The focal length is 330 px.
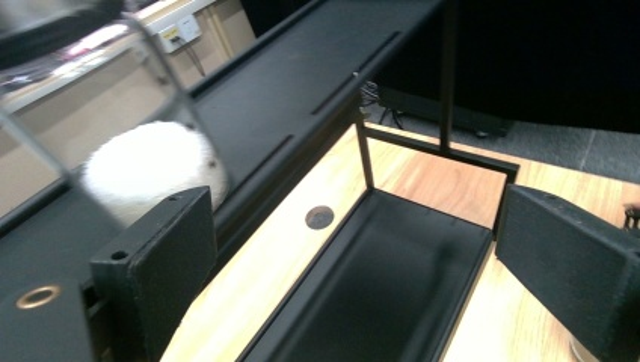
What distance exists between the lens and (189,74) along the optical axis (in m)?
1.76

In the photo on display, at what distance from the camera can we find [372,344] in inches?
14.46

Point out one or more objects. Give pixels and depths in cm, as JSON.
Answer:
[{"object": "small dark disc", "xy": [317, 219], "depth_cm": 51.1}]

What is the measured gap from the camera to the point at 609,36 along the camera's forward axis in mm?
1000

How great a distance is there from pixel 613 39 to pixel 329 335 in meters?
1.25

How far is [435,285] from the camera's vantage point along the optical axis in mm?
395

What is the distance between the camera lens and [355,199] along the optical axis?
52.2 centimetres

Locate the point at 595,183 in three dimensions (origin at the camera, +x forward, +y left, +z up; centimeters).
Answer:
(45.0, -38.1, -0.3)

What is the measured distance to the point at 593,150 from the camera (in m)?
1.34

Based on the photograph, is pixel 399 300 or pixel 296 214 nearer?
pixel 399 300

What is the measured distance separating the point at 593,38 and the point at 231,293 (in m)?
1.28

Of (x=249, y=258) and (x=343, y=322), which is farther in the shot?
(x=249, y=258)

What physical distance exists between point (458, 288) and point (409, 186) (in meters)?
0.18

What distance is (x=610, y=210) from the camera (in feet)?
1.37

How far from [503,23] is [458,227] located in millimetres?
1005

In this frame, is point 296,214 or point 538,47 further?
point 538,47

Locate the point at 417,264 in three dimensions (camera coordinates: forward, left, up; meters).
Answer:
(0.419, -0.124, -0.107)

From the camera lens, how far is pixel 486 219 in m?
0.45
